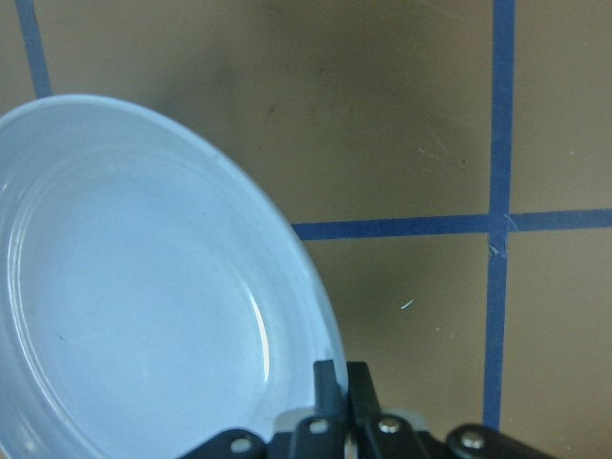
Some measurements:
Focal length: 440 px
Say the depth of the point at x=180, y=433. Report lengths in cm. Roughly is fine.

roughly 18cm

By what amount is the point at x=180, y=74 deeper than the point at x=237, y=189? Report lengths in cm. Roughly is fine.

roughly 8cm

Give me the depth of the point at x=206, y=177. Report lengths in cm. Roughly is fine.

roughly 15cm

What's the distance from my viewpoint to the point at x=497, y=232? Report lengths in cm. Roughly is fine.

roughly 23cm

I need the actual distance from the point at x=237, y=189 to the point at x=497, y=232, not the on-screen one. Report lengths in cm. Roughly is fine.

roughly 15cm

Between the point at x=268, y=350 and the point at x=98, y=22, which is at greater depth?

the point at x=98, y=22

